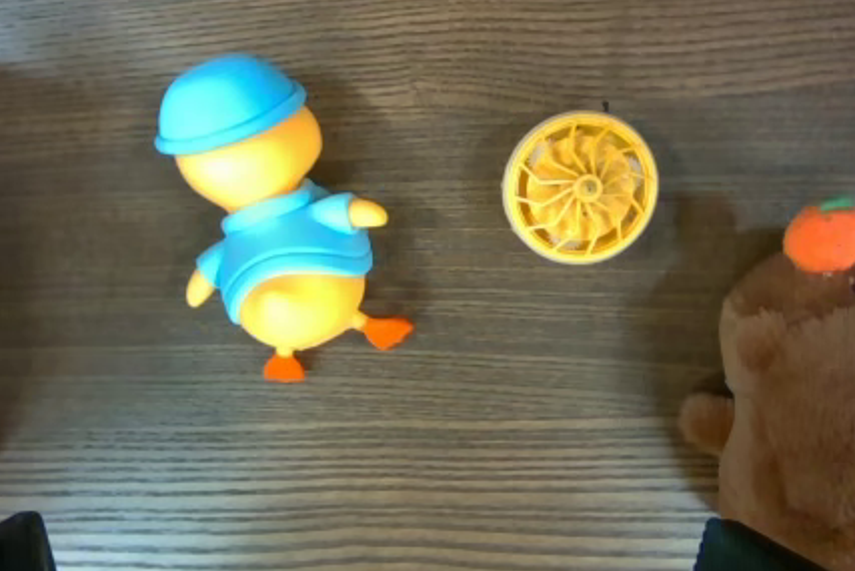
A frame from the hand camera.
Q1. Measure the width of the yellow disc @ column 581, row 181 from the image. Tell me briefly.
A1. Close to 2.0 in.

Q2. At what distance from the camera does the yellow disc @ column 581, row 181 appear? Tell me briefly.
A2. It's 8.6 in away.

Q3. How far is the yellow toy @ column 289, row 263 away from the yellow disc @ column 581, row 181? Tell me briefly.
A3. 4.0 in

